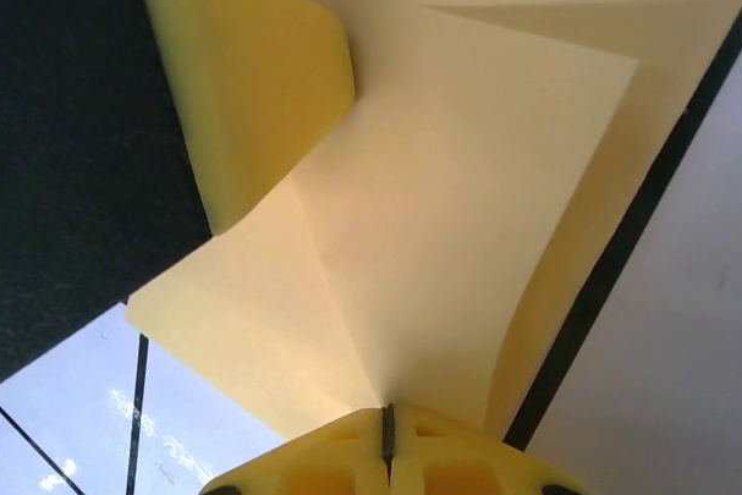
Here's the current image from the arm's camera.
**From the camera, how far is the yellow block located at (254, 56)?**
6 cm

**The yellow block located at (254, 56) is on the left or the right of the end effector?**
left

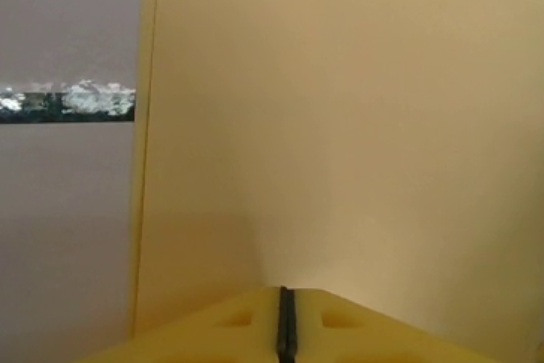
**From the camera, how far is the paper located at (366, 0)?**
10 cm

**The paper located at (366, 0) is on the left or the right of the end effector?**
right

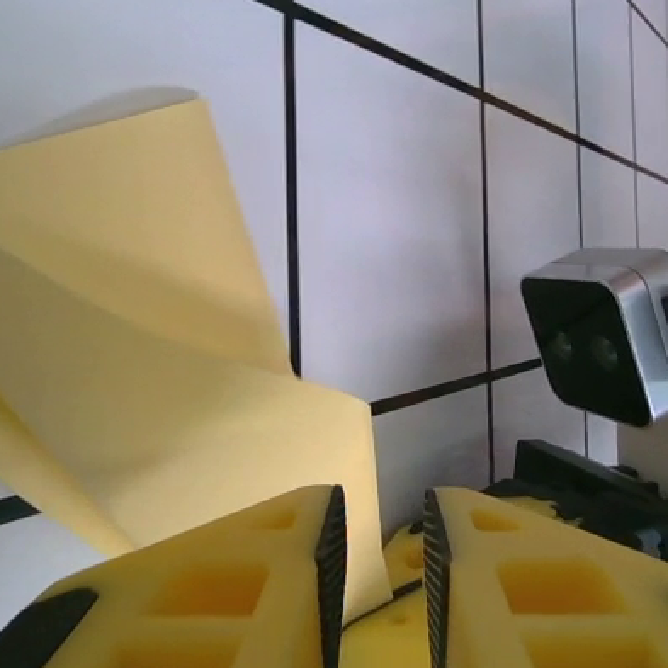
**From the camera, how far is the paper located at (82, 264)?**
12 cm

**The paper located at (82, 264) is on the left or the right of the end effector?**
left

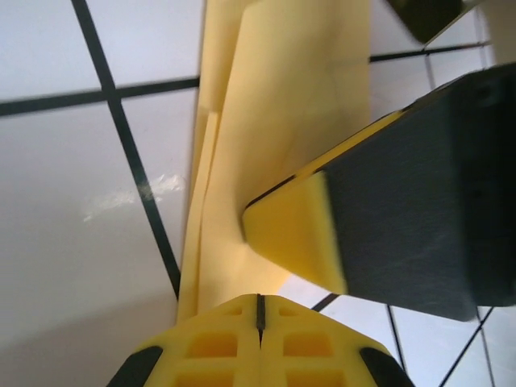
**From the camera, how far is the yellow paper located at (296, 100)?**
13 cm

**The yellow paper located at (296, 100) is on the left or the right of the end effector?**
right

